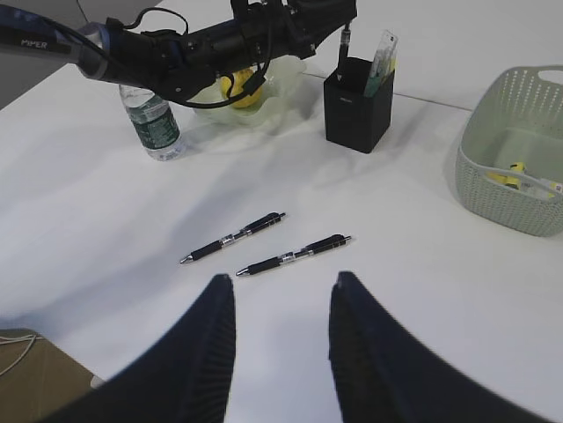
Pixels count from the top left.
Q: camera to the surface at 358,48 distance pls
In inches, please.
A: 32.4
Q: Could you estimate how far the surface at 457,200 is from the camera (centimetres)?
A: 55.4
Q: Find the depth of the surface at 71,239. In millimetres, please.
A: 600
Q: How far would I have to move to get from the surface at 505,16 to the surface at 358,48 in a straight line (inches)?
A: 10.9
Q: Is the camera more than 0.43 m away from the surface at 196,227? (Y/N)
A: Y
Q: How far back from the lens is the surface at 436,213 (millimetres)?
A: 546
